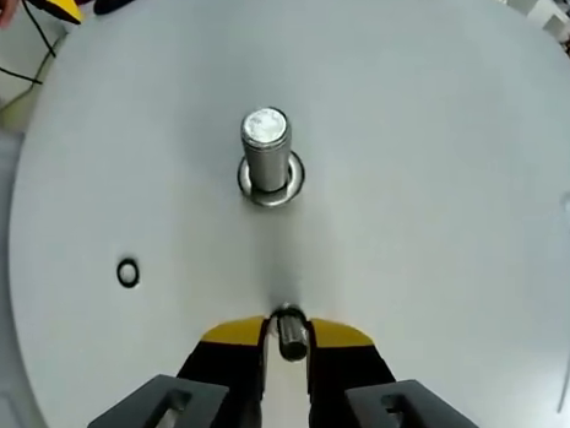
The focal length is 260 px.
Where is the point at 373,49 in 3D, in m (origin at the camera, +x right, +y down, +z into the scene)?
(0.079, -0.144, 0.187)

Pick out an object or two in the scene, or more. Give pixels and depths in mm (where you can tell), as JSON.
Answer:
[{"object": "small upright bolt", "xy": [292, 332]}, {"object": "large upright bolt", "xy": [270, 153], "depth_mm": 94}, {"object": "loose small washer", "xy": [129, 271], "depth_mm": 139}]

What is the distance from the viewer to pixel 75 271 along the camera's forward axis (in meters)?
0.14

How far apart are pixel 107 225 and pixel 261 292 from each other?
112mm

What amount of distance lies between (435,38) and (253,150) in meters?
0.27

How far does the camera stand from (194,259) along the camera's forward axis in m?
0.14

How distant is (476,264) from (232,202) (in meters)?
0.17

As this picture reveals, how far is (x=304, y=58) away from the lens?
0.593 feet

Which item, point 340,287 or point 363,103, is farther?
point 363,103

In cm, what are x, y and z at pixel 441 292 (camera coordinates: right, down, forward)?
(10.2, 5.1, 14.1)

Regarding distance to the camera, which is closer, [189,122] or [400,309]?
[400,309]

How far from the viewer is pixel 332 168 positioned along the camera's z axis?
158 millimetres

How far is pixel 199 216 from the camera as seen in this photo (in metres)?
0.15

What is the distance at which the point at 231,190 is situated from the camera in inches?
6.02

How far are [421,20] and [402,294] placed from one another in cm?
29.4

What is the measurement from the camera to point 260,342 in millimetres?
81

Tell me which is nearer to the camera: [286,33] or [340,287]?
[340,287]

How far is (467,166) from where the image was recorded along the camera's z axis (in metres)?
0.16
